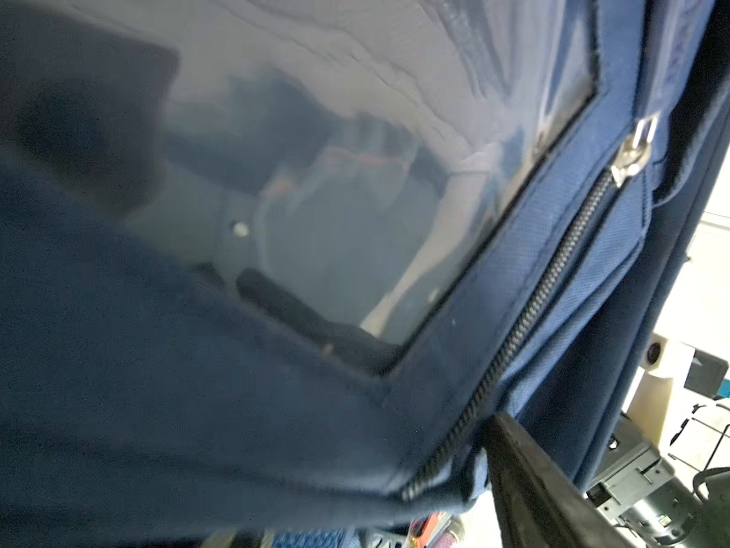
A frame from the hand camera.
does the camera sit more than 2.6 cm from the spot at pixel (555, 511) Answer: Yes
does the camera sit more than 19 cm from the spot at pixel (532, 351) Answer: No
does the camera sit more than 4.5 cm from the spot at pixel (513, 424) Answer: Yes
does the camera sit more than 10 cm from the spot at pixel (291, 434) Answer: No
